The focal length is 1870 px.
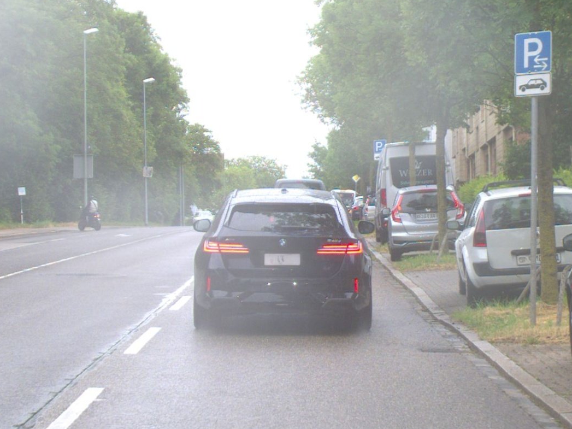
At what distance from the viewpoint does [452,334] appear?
65.2 feet

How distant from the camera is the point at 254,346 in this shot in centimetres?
1833

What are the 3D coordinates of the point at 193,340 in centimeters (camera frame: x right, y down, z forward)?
(-93, 125, 1869)

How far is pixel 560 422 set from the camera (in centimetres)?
1253

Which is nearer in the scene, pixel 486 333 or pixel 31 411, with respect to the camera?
pixel 31 411

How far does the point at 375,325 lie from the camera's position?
739 inches

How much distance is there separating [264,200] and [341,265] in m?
1.01

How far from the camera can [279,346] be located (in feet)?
59.9

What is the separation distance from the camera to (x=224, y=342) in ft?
61.3

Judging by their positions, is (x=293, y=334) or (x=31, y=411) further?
(x=293, y=334)

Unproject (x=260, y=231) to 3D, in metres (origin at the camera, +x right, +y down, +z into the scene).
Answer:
(-0.25, 0.17, 18.74)

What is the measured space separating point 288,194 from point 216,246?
89 cm

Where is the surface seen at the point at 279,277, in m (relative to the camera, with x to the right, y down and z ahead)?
(-0.06, 0.63, 18.68)

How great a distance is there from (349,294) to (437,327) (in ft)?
7.46

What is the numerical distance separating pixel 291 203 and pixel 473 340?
7.63 feet

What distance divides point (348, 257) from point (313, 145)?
3.81 ft

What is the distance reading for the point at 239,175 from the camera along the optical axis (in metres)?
18.8

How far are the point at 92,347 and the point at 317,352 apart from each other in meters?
2.18

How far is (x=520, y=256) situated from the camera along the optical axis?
2271cm

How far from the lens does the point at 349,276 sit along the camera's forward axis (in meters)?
18.7
